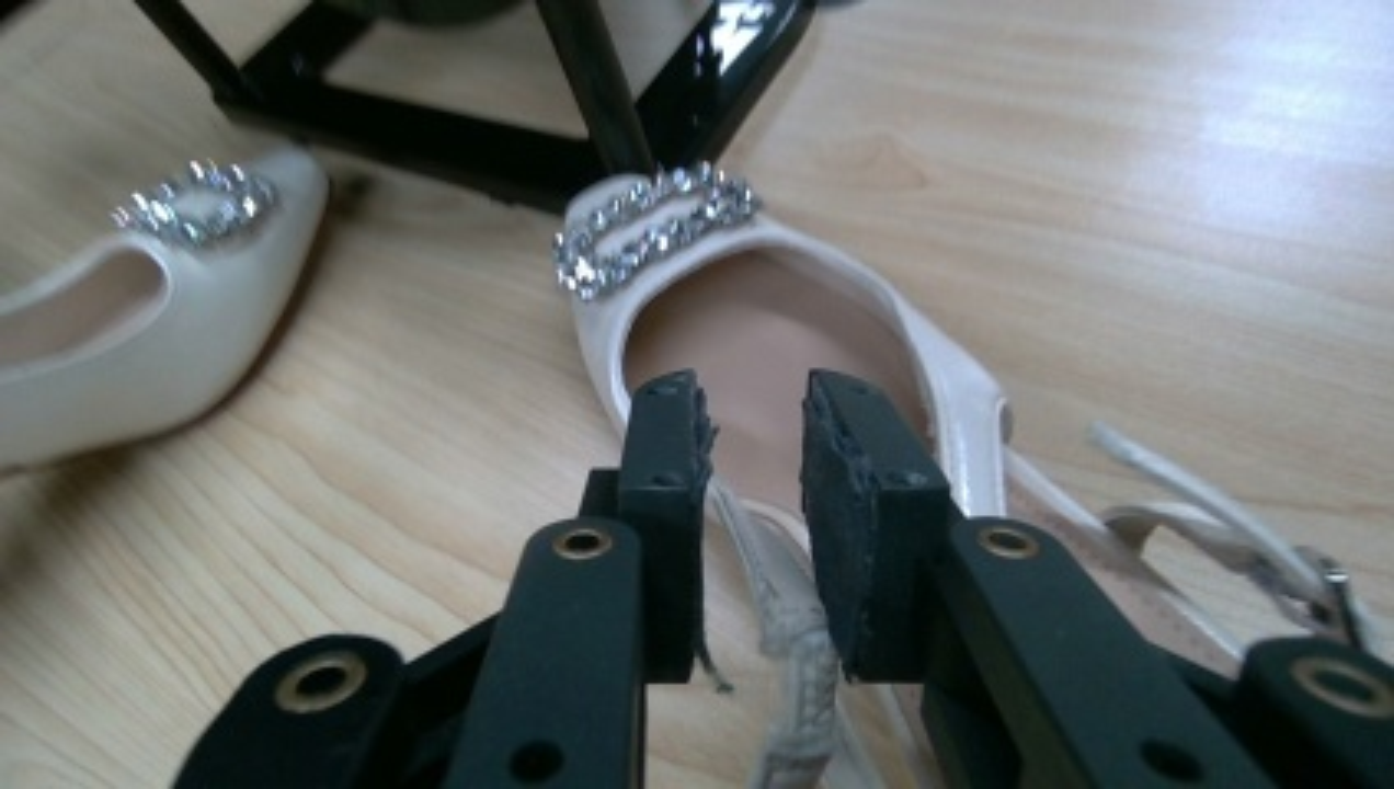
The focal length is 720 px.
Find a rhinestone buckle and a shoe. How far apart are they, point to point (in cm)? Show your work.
Rhinestone buckle: at (195, 231), depth ~ 23.9 cm
Shoe: at (136, 330), depth ~ 22.1 cm
Gap in the image plane ~ 3.5 cm
Depth gap = 23.9 - 22.1 = 1.8 cm
Distance = sqrt(gap in the image plane**2 + depth gap**2) = sqrt(3.5**2 + 1.8**2) = 3.9 cm
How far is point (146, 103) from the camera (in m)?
0.391
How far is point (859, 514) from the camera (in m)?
0.079
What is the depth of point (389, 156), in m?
0.296
